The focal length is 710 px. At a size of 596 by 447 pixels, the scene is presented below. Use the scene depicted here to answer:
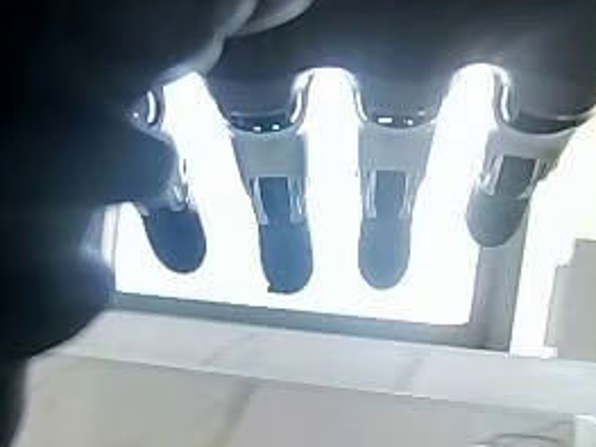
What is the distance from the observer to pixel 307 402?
150.3 cm

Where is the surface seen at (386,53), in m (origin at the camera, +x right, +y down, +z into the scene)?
(0.012, -0.022, 0.103)

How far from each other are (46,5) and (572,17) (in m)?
0.06

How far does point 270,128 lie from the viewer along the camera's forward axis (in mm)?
147

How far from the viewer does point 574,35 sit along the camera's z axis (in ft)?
0.31

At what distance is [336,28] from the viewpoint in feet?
0.32

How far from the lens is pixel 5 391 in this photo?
6.8cm

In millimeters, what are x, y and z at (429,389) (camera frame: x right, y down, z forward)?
(282, 350, 1469)

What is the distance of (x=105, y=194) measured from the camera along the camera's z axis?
0.07 m

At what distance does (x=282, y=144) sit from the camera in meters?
0.15

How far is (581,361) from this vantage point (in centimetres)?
110.9

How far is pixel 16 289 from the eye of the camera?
6.4cm

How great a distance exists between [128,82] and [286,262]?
0.12 m

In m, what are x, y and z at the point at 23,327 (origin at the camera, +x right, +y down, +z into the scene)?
(-0.025, 0.010, 0.066)
